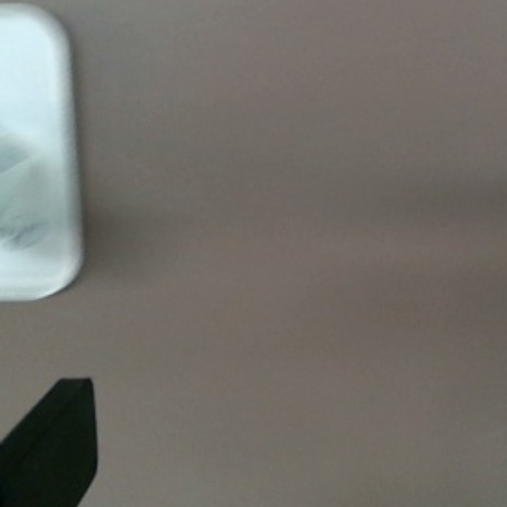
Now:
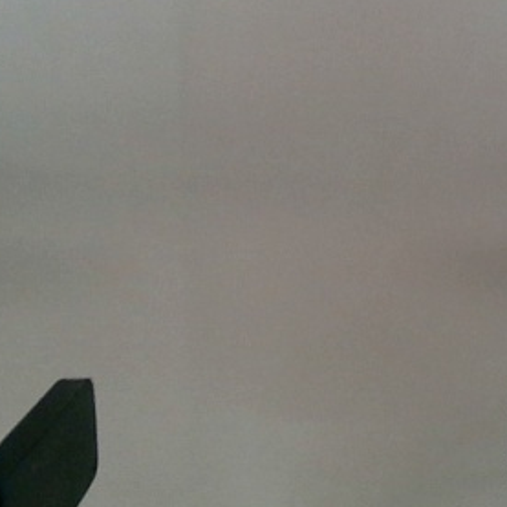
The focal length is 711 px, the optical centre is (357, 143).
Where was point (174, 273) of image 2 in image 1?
[448, 286]
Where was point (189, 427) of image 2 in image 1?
[444, 450]
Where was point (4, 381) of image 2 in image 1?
[254, 399]
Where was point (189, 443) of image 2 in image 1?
[442, 467]
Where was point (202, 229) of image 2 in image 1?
[482, 241]
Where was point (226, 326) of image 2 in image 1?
[495, 343]
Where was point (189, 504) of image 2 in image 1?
out of view
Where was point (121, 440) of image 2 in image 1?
[371, 463]
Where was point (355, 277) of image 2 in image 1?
out of view
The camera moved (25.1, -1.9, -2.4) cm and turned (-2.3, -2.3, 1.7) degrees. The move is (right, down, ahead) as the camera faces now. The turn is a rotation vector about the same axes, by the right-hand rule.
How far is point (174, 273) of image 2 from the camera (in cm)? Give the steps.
In image 1: (448, 286)
Lens distortion: small
Corrected for the turn = (448, 286) rotated by (2.3, 2.3, -1.7) degrees = (480, 254)
Shift in x = 480 − 174 = 306 px
Pixels from centre = 480 − 357 = 123 px
Depth = (focal length × move right − pixels from centre × move ahead) ÷ shift = (711 × 25.1 − 123 × (-2.4)) ÷ 306 = (17846.1 − (-295.2)) ÷ 306 = 18141.3 ÷ 306 = 59.3 cm
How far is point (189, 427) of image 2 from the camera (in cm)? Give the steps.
In image 1: (444, 450)
Lens distortion: small
Corrected for the turn = (444, 450) rotated by (2.3, 2.3, -1.7) degrees = (480, 415)
Shift in x = 480 − 189 = 291 px
Pixels from centre = 480 − 357 = 123 px
Depth = (focal length × move right − pixels from centre × move ahead) ÷ shift = (711 × 25.1 − 123 × (-2.4)) ÷ 291 = (17846.1 − (-295.2)) ÷ 291 = 18141.3 ÷ 291 = 62.3 cm
